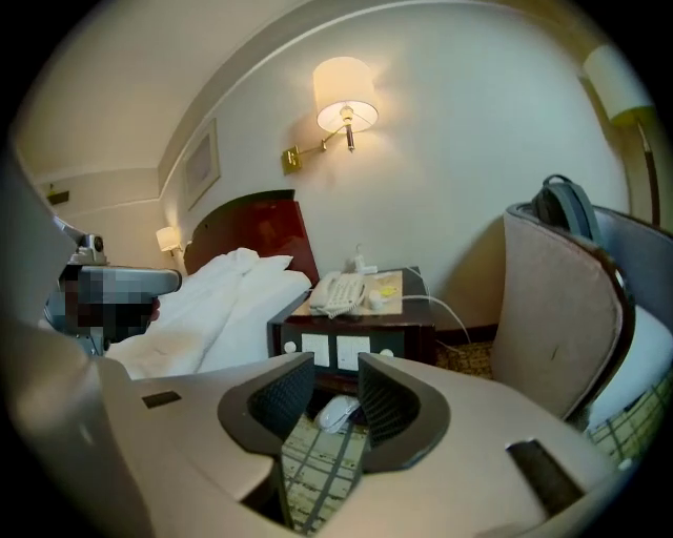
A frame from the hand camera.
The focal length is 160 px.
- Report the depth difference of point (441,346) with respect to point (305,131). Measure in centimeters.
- 11 centimetres.
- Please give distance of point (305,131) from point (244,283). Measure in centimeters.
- 82 centimetres.
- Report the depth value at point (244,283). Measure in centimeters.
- 61 centimetres.
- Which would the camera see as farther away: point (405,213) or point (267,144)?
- Point (267,144).
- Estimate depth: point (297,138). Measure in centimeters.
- 69 centimetres.
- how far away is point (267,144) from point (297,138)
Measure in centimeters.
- 22 centimetres.
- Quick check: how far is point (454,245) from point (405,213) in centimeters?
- 27 centimetres.
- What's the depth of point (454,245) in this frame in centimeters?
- 61 centimetres.
